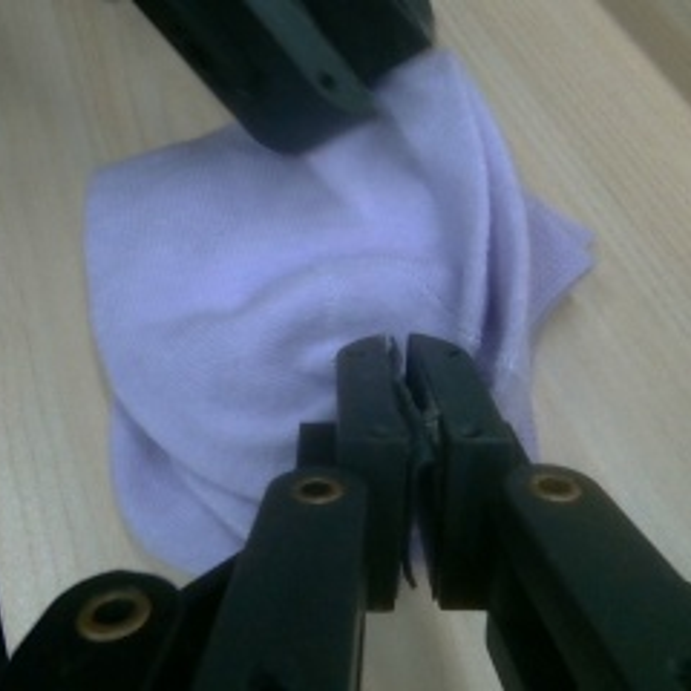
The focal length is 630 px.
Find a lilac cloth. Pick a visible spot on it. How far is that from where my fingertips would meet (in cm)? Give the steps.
Where the fingertips would meet: pixel (388, 382), depth: about 11.2 cm
Lilac cloth: pixel (269, 254), depth: about 10.5 cm
Forward = object depth - fingertip depth = 10.5 - 11.2 = -0.7 cm
Right of the fingertips: about -2.0 cm
Down from the fingertips: about -2.2 cm
Total distance = sqrt(forward^2 + right^2 + down^2) = sqrt((-0.7)^2 + (-2.0)^2 + (-2.2)^2) = 3.1 cm
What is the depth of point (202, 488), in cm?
9.7
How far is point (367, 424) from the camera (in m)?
0.07
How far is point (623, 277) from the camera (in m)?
0.13
